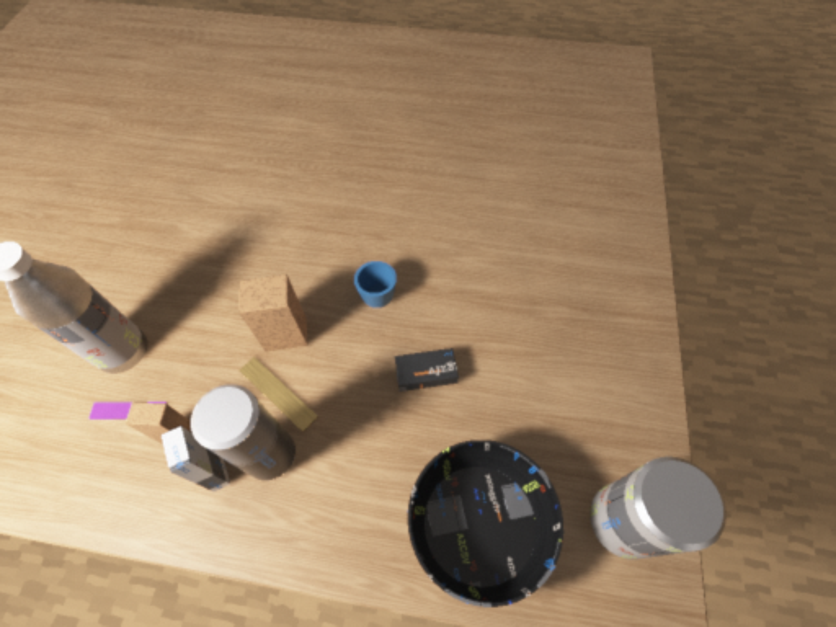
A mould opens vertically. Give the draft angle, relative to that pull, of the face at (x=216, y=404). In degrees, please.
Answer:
Around 90 deg.
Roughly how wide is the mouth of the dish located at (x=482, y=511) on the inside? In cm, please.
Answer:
Around 12.8 centimetres.
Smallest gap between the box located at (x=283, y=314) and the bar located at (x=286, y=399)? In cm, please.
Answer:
Around 1.3 centimetres.
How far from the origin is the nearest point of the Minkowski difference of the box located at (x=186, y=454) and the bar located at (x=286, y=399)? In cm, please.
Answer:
Around 6.9 centimetres.
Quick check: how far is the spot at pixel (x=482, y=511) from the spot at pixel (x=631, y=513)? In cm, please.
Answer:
Around 14.5 centimetres.
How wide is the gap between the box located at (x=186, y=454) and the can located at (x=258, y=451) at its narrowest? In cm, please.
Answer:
Around 1.8 centimetres.
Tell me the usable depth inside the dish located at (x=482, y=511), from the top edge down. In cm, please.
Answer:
Around 4.8 centimetres.
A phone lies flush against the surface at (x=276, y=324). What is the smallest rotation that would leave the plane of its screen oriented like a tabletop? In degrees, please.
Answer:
Around 90 deg.
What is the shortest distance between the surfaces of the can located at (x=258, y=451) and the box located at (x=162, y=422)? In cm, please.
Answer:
Around 5.5 centimetres.
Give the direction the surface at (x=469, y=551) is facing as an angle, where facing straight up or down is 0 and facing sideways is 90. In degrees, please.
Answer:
Around 0 deg.
